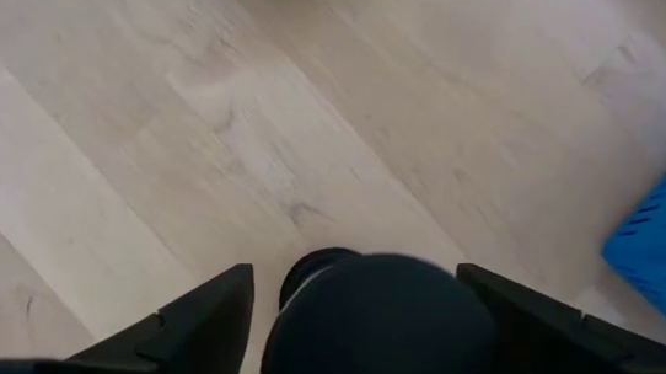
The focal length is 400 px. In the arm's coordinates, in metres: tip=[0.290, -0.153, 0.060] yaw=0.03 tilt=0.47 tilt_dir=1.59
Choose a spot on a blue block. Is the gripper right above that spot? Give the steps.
Blue block: at (655, 247)
Where the gripper would land: (353, 278)
Error right in the picture ≈ 0.116 m
Error up in the picture ≈ 0.010 m
Picture right, in the arm's axes = (cos(yaw), sin(yaw)) = (cos(0.03), sin(0.03)) = (1.000, 0.030)
Picture up, in the arm's axes = (-sin(yaw), cos(yaw)) = (-0.030, 1.000)
Move = error right × picture right + error up × picture up = 0.116 × (1.000, 0.030) + 0.010 × (-0.030, 1.000) = (0.116, 0.013) m
Target = tip + move = (0.290, -0.153) + (0.116, 0.013) = (0.406, -0.140) m
Distance to move = √(0.116² + 0.013²) = 0.117 m
Lined up (within 0.02 m)? 0.117 ≥ 0.02, so no
